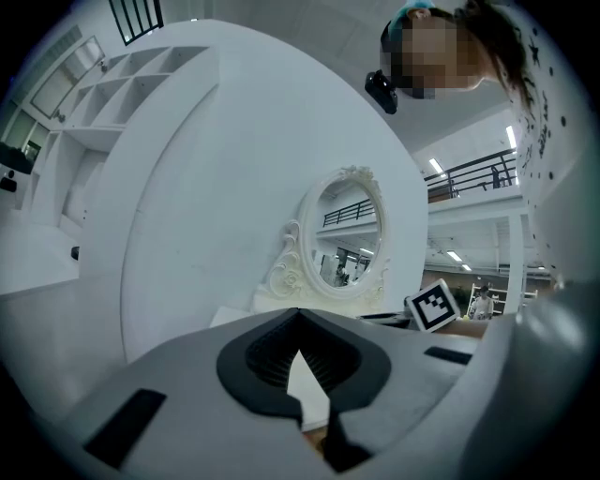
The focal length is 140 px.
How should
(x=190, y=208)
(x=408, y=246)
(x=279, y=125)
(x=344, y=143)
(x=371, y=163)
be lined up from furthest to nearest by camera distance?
(x=408, y=246), (x=371, y=163), (x=344, y=143), (x=279, y=125), (x=190, y=208)

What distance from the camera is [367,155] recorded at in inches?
30.76

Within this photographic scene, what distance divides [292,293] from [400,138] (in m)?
5.606

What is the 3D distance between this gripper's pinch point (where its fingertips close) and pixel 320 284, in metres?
0.515

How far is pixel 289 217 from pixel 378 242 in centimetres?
53.9

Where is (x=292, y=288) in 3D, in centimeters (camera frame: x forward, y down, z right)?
(56.2, 19.4, -2.5)

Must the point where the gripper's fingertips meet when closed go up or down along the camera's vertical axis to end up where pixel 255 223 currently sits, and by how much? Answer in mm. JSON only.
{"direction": "up", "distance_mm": 124}

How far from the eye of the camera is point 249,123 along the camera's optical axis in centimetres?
56.6

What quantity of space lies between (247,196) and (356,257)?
24.35 inches

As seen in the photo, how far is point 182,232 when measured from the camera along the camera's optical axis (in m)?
0.475

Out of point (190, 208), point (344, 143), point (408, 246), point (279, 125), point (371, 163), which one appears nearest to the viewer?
point (190, 208)

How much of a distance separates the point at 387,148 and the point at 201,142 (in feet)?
3.989

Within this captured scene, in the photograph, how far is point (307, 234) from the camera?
1.928 feet

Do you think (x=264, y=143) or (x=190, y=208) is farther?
(x=264, y=143)

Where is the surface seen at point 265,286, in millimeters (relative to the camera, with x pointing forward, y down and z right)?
(537, 180, -131)

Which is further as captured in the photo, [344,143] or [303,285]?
[344,143]

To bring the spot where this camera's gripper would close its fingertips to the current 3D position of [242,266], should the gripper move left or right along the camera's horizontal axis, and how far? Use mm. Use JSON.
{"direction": "left", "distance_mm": 236}

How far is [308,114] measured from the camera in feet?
2.186

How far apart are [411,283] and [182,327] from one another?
141.0 cm

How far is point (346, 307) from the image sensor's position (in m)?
0.645

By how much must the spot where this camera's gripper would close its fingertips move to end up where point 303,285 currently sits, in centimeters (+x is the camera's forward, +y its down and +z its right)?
(47.0, 13.5, 0.9)

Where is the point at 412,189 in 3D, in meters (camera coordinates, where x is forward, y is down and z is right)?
(0.952, -0.422, 0.939)

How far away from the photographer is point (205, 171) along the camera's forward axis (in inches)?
19.94

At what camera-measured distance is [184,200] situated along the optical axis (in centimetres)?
47.8

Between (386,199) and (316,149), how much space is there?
0.536m

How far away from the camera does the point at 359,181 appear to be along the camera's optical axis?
708 mm

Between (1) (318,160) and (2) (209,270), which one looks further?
(1) (318,160)
